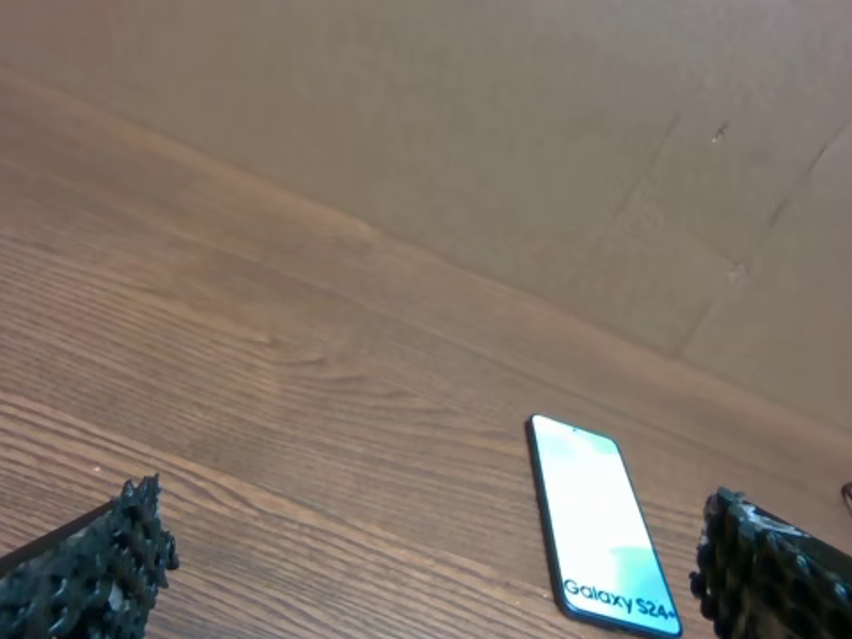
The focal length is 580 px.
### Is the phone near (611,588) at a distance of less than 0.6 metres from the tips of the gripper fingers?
Yes

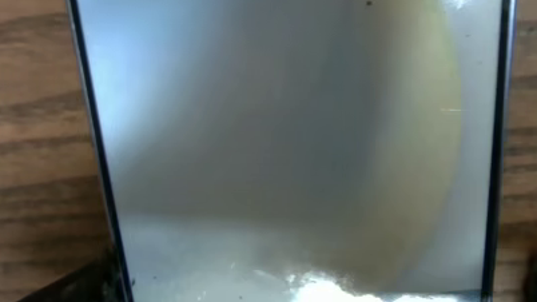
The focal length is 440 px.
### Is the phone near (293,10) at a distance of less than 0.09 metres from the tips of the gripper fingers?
Yes

